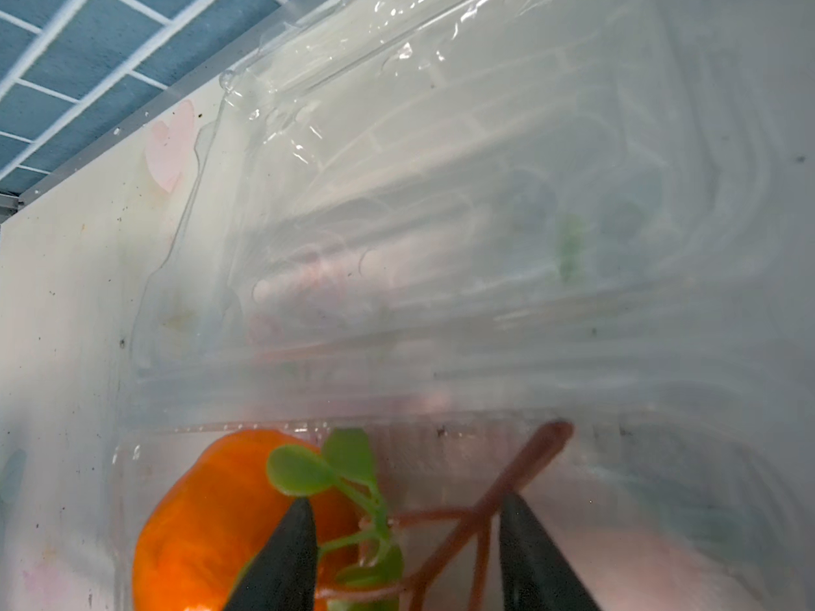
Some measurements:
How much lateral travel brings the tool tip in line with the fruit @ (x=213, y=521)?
4.9 cm left

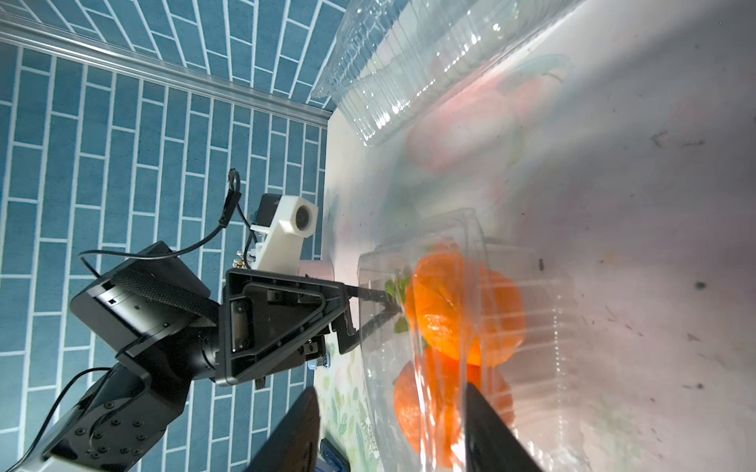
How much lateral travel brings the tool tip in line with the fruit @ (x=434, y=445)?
2.2 cm right

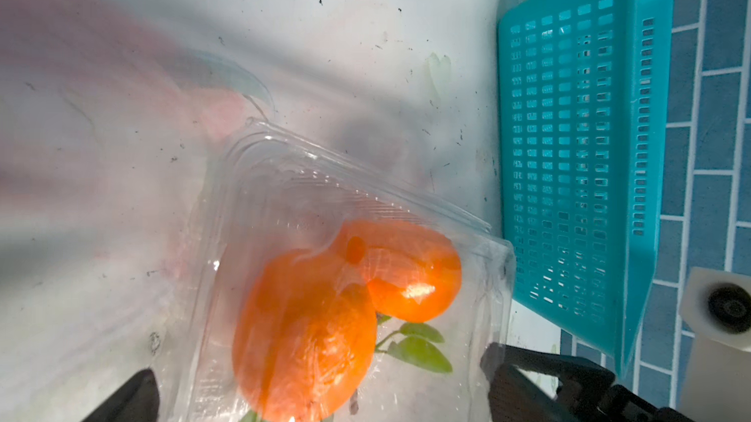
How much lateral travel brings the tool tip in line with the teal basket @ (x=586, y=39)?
20.9 cm right

